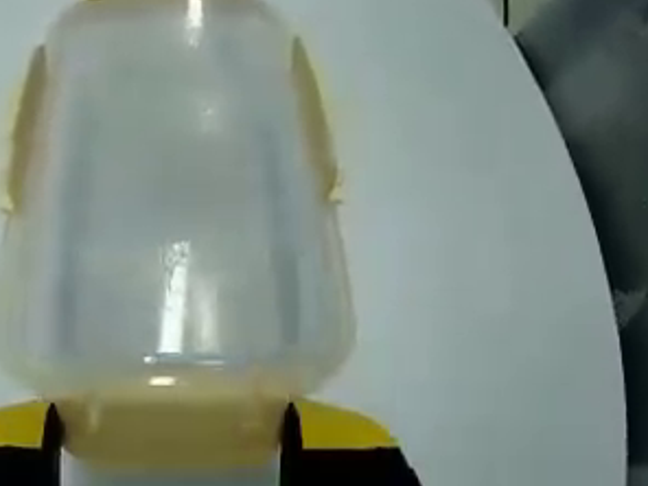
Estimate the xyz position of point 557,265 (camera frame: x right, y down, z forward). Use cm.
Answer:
(14.4, 1.7, 25.4)

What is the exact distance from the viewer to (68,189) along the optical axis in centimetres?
17.7

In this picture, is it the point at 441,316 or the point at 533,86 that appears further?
the point at 533,86

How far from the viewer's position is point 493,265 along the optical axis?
0.801 feet

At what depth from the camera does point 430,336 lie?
221 millimetres

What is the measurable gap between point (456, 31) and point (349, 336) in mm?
244

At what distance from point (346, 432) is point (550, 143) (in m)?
0.269

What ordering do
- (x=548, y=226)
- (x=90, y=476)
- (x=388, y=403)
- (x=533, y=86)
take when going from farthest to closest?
(x=533, y=86) → (x=548, y=226) → (x=388, y=403) → (x=90, y=476)

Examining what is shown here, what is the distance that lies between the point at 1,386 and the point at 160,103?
15.3 cm

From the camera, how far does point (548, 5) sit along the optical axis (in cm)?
30.2

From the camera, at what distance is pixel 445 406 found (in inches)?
8.26

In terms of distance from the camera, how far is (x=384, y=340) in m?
0.216

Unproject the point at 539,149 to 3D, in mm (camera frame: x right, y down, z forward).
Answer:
(151, -56, 287)

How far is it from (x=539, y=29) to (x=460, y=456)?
0.306 meters

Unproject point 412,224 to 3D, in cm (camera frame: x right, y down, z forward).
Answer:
(4.7, -0.9, 24.3)

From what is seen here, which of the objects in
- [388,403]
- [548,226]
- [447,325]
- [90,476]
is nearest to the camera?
[90,476]

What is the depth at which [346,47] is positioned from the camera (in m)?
0.286

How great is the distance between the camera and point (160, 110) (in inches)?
7.75

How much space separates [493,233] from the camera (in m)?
0.252

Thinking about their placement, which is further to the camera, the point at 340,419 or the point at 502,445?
the point at 502,445

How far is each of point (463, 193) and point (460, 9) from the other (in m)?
0.177

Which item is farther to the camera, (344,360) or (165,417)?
(344,360)

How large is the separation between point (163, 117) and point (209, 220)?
5.4 centimetres
